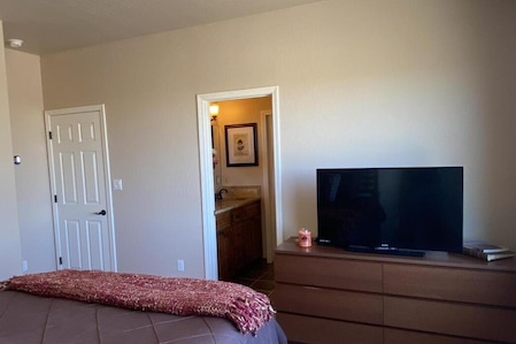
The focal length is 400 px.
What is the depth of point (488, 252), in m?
2.668
